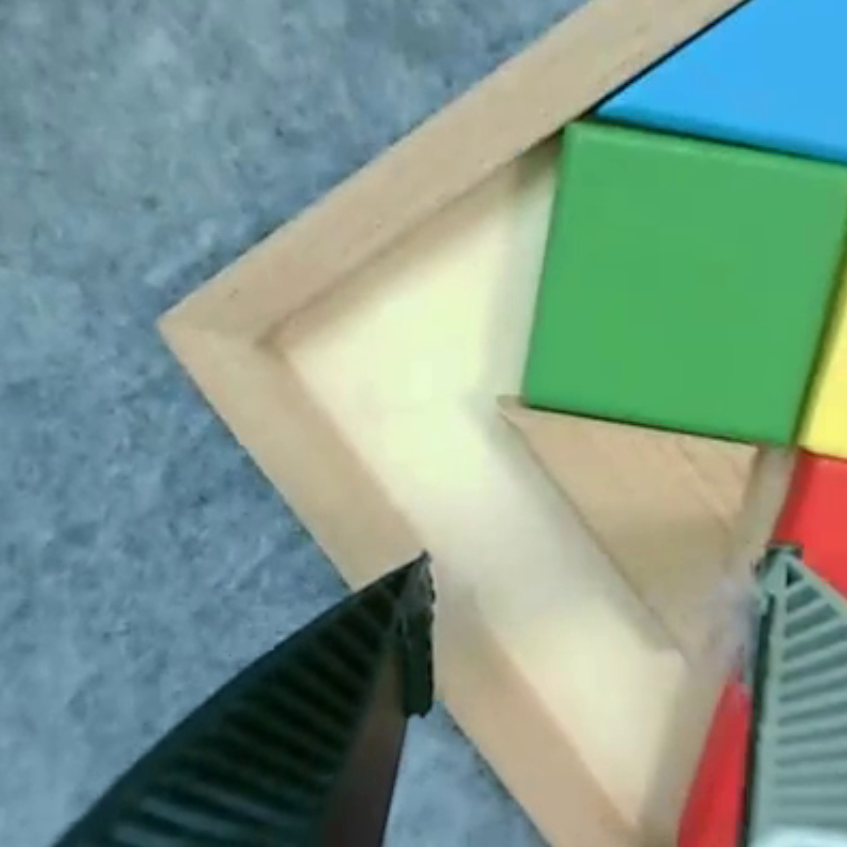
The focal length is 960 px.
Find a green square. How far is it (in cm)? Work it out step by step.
Location: (696, 253)
Edges: (666, 428), (714, 144)
Size in the image = √((714 - 666)² + (428 - 144)²) = 288 px
Physical size ≈ 3.5 cm
Depth = focal length · physical size / size in the image = 960 · 3.5 / 288 = 11.7 cm
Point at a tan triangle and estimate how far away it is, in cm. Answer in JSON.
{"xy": [681, 507], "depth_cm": 12.9}
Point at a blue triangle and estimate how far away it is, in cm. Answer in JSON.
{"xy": [805, 71], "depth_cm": 11.1}
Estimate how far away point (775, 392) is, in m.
0.122
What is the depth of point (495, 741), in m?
0.146
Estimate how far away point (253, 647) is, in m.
0.150
